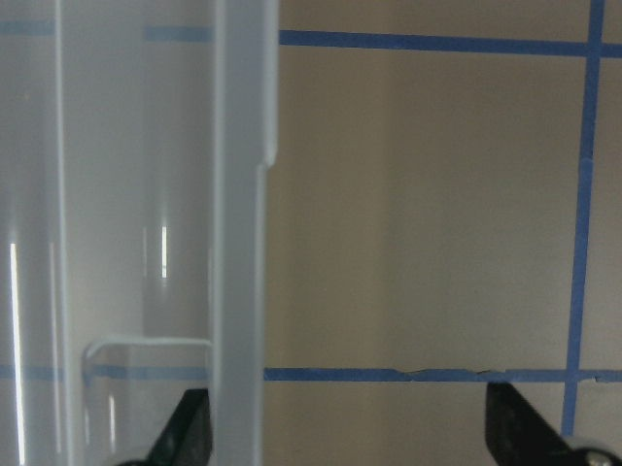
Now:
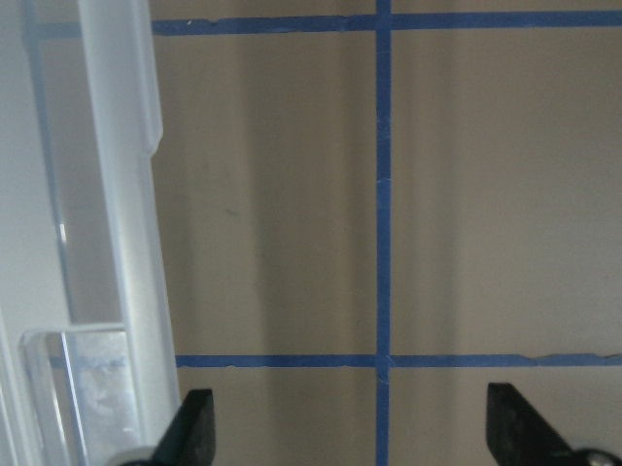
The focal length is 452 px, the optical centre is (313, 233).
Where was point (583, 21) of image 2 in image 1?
[445, 46]
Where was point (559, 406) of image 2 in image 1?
[435, 423]
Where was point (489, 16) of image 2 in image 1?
[357, 37]
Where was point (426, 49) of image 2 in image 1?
[298, 64]
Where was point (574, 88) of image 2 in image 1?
[438, 108]
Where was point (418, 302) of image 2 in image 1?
[292, 312]
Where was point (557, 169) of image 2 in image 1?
[424, 184]
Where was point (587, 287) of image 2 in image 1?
[457, 302]
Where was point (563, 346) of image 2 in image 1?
[436, 360]
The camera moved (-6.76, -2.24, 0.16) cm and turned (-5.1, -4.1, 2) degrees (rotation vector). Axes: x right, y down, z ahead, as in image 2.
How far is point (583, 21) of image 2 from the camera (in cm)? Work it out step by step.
Match in image 1: (445, 46)
Lens distortion: small
With the camera's turn undone = (445, 46) rotated by (5.1, 4.1, -2) degrees = (480, -14)
Parallax in x = 480 - 583 = -103 px
Pixels from centre = 480 - 313 = 167 px
Depth = (focal length * move right - pixels from centre * move ahead) / parallax = (452 * (-6.76) - 167 * 0.16) / (-103) = (-3055.52 - 26.72) / (-103) = -3082.24 / (-103) = 29.9 cm
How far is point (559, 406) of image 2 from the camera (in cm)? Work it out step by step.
Match in image 1: (435, 423)
Lens distortion: small
With the camera's turn undone = (435, 423) rotated by (5.1, 4.1, -2) degrees = (472, 376)
Parallax in x = 472 - 559 = -87 px
Pixels from centre = 472 - 313 = 159 px
Depth = (focal length * move right - pixels from centre * move ahead) / parallax = (452 * (-6.76) - 159 * 0.16) / (-87) = (-3055.52 - 25.44) / (-87) = -3080.96 / (-87) = 35.4 cm
